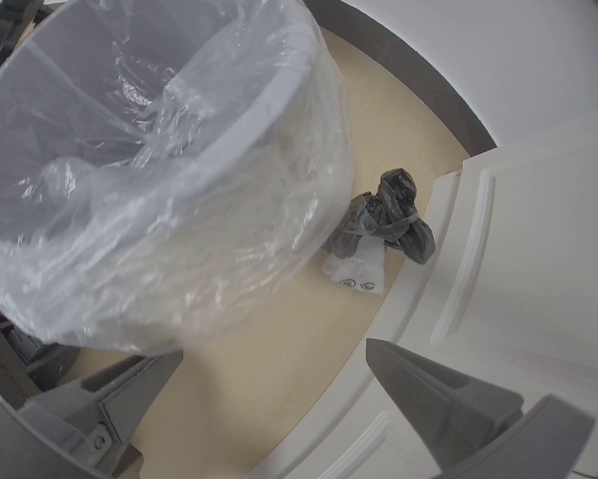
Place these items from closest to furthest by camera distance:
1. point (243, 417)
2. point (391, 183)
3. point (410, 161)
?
point (391, 183)
point (243, 417)
point (410, 161)

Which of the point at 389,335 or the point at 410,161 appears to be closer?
the point at 389,335

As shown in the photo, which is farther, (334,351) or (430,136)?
(430,136)

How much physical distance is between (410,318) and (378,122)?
1.214ft

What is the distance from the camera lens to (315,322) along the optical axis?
0.309 m

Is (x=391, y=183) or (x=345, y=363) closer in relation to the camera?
(x=391, y=183)

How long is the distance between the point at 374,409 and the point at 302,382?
0.428 ft

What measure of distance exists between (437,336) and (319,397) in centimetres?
22.8

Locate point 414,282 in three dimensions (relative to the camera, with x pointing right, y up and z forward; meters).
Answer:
(0.195, -0.069, 0.309)

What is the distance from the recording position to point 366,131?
361mm

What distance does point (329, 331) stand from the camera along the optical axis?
1.035 feet

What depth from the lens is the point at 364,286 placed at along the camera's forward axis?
0.293 metres

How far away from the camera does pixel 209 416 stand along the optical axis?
23.5cm

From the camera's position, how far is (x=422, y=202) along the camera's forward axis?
1.287ft

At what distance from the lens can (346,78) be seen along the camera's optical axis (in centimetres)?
36.0

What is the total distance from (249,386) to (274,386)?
0.136 feet

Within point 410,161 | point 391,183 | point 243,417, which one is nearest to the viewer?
point 391,183

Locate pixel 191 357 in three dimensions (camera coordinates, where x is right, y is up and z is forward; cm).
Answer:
(-15.8, -17.9, 24.3)

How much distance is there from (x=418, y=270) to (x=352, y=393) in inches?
8.86

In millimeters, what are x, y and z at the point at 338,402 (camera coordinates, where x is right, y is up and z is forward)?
(71, -257, 261)

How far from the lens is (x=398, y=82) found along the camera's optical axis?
0.407m

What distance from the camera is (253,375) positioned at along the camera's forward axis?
0.269m

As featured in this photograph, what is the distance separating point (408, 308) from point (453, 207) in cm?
18.9
